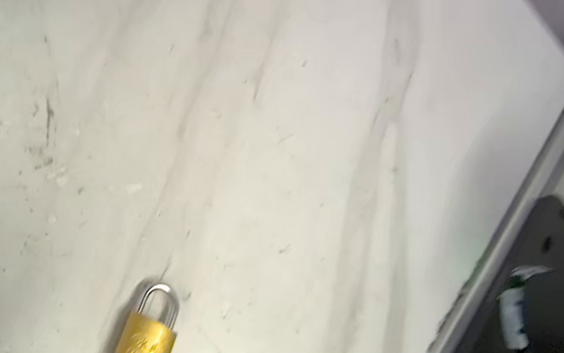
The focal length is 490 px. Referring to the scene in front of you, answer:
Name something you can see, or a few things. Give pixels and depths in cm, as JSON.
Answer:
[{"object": "small brass padlock", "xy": [145, 329], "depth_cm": 21.4}]

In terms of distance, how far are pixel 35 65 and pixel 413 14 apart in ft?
0.942

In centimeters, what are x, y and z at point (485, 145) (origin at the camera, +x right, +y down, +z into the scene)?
(14.3, -2.0, 40.8)

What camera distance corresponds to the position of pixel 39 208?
21.2 centimetres

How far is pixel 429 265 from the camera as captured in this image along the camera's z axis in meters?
0.341

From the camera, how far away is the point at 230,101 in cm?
29.1

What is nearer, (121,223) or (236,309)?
(121,223)

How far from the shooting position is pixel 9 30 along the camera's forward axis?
0.227m

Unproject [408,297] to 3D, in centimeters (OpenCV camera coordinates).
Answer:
(7.3, 7.0, 32.4)

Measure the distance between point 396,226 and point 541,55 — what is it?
0.247 meters

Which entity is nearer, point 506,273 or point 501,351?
point 501,351

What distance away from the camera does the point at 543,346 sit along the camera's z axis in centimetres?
33.4

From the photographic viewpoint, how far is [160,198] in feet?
0.813

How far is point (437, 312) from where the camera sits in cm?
33.4

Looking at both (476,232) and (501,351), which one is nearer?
(501,351)

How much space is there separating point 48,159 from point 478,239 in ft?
0.947

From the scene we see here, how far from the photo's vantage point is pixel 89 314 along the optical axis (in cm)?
21.2

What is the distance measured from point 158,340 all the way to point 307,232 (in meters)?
0.112
